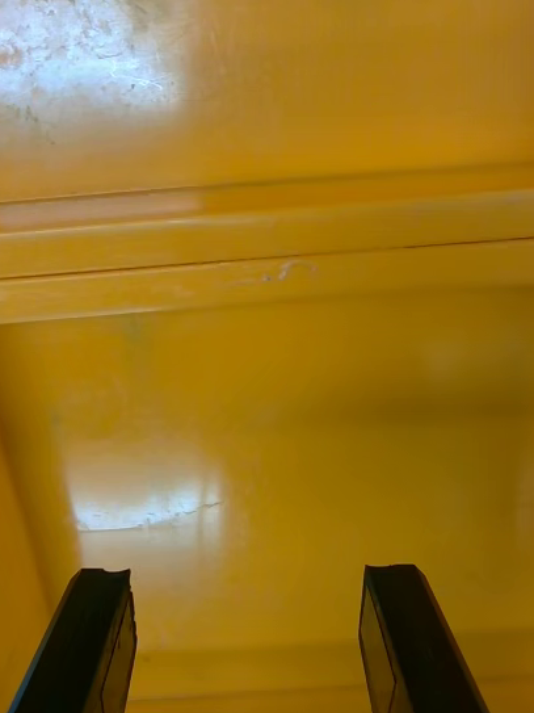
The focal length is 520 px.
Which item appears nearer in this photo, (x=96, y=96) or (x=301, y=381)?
(x=96, y=96)

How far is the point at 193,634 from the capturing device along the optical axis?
308mm

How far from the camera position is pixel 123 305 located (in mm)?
167

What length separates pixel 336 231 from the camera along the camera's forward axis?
0.16 m

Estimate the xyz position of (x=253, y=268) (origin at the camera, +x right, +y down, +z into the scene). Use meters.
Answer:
(-0.004, -0.028, 0.163)

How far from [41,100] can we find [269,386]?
15.7 cm

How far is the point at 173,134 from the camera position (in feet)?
0.68

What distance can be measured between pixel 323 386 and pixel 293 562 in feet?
0.35

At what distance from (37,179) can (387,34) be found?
153mm

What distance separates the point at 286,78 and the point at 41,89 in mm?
98

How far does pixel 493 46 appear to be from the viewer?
0.650 feet

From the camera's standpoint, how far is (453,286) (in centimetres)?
16.8

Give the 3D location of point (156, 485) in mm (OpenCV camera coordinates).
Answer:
(-57, 67, 268)

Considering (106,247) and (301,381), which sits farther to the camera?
(301,381)

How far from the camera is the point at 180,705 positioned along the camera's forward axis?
0.32 metres

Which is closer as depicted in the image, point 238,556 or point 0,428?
point 0,428

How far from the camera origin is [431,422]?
258mm

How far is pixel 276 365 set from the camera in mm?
245

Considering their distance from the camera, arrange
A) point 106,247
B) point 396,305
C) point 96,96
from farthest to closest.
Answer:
point 396,305 → point 96,96 → point 106,247

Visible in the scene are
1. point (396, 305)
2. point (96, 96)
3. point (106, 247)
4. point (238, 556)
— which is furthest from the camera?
point (238, 556)

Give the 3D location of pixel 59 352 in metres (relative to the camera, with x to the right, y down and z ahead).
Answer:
(-0.098, -0.002, 0.241)

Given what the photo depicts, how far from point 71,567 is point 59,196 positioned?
20.2cm

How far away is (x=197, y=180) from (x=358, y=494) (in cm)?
17.5
